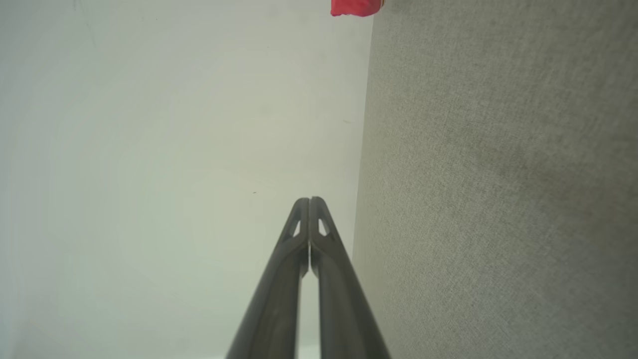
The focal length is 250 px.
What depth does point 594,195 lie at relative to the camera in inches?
3.89

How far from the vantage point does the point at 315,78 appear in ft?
1.605

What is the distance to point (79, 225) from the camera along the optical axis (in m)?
0.510

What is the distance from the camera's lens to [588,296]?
10.0cm

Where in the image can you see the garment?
(355, 8)

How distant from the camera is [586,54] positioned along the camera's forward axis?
9.7 centimetres

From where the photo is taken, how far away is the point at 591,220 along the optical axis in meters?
0.100

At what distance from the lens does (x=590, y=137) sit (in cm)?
9.9

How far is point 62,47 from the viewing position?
385mm
